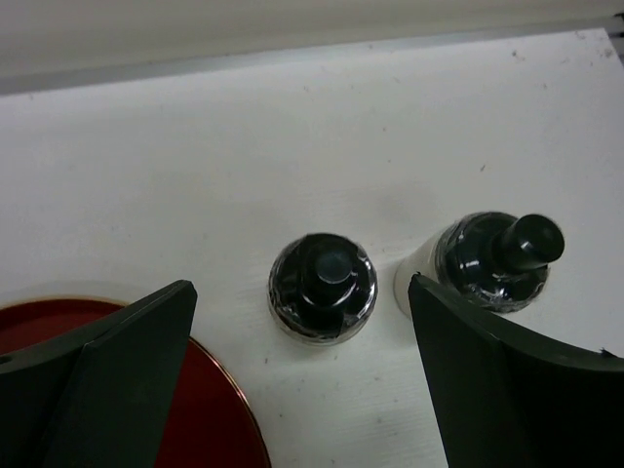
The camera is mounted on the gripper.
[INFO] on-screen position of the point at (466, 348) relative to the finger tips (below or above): Below.
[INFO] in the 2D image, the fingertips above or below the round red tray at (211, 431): Above.
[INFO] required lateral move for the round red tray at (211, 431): Left.
